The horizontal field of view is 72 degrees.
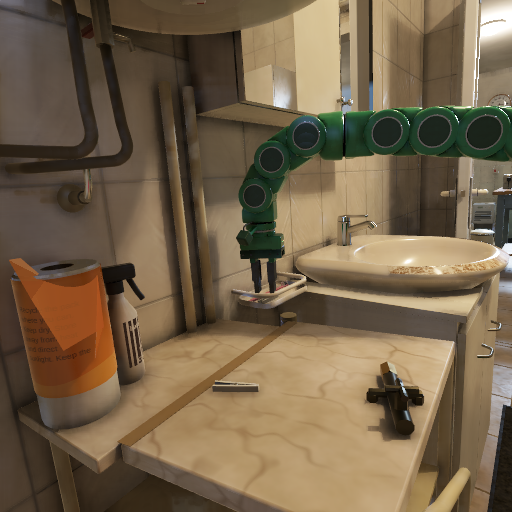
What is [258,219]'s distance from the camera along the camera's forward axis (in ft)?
2.50

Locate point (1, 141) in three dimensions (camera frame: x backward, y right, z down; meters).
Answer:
(-0.516, -0.372, -0.167)

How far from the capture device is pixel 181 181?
2.538 feet

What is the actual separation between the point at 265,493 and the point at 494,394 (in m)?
1.85

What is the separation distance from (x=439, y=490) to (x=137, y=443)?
624mm

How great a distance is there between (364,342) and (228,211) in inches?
17.69

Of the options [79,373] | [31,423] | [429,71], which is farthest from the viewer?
[429,71]

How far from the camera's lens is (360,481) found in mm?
368

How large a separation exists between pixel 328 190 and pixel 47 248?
3.164ft

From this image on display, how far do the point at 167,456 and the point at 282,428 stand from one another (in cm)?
14.5

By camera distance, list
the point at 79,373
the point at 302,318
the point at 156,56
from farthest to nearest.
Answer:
the point at 302,318 → the point at 156,56 → the point at 79,373

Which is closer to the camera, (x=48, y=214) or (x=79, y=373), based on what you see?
(x=79, y=373)

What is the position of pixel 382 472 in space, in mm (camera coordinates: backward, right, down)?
(-377, 135, 231)

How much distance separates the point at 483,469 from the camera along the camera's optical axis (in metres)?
1.31

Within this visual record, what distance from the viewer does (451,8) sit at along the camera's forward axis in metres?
1.93

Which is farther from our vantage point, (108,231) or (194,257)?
(194,257)

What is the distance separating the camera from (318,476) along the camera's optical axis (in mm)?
378

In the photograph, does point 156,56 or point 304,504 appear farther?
point 156,56

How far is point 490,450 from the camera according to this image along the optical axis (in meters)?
1.39

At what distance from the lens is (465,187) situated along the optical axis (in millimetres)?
1350

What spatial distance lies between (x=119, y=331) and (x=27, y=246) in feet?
0.64

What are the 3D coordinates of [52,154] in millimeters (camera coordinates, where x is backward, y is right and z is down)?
(-432, -249, -124)

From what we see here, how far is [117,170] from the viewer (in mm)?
658
